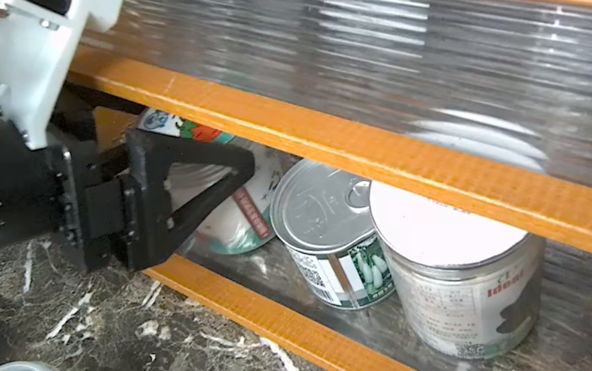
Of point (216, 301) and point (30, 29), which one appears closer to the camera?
point (30, 29)

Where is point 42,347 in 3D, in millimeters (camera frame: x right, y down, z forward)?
(-176, 109, 412)

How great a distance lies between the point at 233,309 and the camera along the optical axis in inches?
13.47

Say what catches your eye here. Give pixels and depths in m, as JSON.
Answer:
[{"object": "white-lidded jar", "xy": [453, 264], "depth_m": 0.200}, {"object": "silver-topped green-labelled tin can", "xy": [331, 224], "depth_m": 0.287}]

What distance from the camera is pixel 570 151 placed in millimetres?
168

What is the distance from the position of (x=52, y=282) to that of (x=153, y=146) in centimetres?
23.2

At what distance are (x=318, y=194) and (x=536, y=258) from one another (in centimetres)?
13.3

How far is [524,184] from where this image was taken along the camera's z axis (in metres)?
0.162

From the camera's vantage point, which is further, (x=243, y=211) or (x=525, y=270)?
(x=243, y=211)

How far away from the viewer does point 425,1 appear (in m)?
0.250

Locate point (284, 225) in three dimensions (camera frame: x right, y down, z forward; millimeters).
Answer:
(-4, 22, 300)

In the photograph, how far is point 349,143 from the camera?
0.200m

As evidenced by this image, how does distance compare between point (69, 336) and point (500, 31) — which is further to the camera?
point (69, 336)

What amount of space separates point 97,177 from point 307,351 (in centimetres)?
14.3

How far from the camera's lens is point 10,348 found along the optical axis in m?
0.421

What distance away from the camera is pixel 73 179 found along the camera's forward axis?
0.859 feet

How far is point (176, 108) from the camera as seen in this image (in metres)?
0.257

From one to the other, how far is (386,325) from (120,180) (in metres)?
0.172
